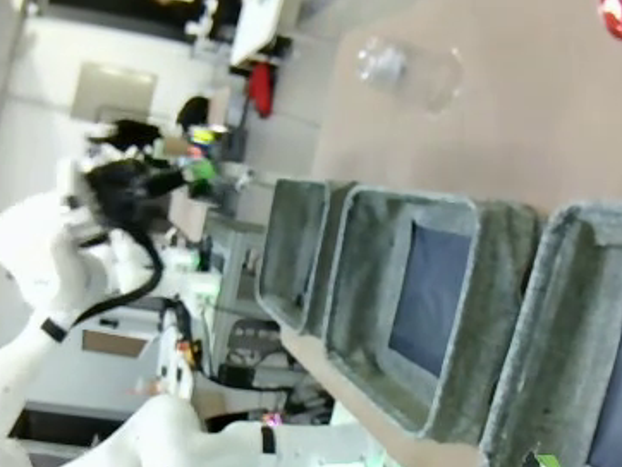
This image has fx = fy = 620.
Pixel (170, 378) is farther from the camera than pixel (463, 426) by 2.19 meters.
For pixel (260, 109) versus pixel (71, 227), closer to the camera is pixel (71, 227).
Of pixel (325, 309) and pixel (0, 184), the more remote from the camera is pixel (0, 184).
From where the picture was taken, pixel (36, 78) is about 5.63 meters away.
